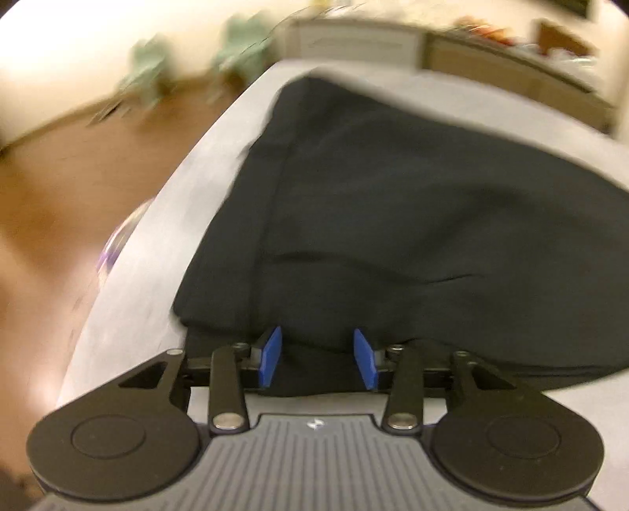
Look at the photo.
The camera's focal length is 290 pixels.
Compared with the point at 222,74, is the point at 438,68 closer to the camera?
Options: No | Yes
Yes
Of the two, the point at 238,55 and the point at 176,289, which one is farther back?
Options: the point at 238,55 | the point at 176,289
the point at 238,55
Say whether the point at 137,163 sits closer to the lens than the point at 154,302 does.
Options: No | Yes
No
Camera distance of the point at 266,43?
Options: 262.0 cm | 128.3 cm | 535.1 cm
128.3 cm
